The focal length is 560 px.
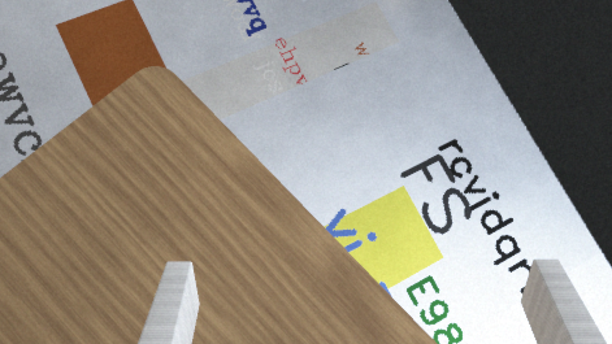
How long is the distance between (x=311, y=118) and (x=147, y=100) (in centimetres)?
7.7

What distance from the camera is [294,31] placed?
27.9 centimetres

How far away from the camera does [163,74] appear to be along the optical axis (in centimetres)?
26.3

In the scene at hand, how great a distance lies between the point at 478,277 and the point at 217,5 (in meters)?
0.181

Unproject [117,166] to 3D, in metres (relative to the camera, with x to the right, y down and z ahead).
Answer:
(-0.083, -0.002, 0.250)

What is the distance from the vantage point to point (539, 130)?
0.637m

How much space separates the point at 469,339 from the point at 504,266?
3.8 centimetres

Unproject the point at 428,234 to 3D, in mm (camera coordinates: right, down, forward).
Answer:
(57, 29, 265)

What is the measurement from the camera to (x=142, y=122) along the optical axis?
25.6cm

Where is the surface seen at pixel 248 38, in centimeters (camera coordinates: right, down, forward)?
(-2.8, -6.6, 27.5)

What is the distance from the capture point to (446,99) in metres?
0.283

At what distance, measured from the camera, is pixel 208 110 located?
262 mm

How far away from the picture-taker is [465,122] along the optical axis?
28.1cm

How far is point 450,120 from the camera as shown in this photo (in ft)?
0.920

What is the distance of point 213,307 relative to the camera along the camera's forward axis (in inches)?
9.54
